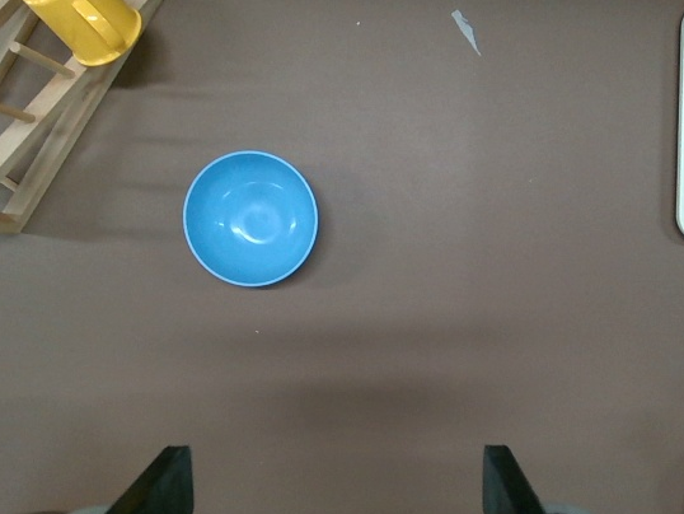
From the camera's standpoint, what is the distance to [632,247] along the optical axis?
0.528 metres

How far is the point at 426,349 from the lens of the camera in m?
0.549

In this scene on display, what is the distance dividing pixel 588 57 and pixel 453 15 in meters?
0.153

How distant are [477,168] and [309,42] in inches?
8.90

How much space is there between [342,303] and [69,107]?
35.8 centimetres

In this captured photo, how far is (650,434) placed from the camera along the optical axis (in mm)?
540

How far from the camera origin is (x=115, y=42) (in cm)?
46.4

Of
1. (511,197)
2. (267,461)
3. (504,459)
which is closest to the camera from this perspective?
(504,459)

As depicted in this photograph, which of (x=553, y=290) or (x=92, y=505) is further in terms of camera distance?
(x=92, y=505)

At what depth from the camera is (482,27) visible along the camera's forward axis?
0.524m

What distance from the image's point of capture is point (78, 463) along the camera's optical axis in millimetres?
582

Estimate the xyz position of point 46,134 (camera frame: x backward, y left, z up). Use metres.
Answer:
(-0.549, 0.318, 0.132)

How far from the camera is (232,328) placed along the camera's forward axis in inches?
22.08

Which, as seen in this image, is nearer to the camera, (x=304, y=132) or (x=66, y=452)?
(x=304, y=132)

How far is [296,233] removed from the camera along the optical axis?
53.1 cm

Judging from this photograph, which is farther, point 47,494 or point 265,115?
point 47,494

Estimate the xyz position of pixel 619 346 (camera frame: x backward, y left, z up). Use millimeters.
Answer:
(-536, -315, -102)

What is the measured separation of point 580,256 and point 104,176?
53.4 centimetres

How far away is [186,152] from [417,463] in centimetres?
43.7

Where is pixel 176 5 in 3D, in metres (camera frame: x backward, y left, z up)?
(-0.543, 0.177, 0.269)

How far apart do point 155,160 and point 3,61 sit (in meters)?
0.185

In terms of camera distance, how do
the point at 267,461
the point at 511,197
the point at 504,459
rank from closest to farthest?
the point at 504,459 → the point at 511,197 → the point at 267,461

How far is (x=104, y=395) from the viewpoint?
0.574 m
